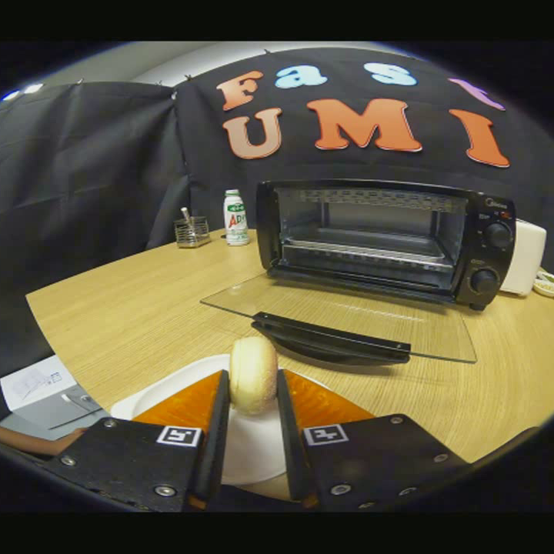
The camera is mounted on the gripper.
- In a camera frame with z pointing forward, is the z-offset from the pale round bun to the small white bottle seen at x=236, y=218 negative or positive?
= positive
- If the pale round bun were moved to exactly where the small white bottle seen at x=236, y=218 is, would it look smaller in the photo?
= yes
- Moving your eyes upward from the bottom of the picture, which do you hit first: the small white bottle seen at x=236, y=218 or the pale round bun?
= the pale round bun
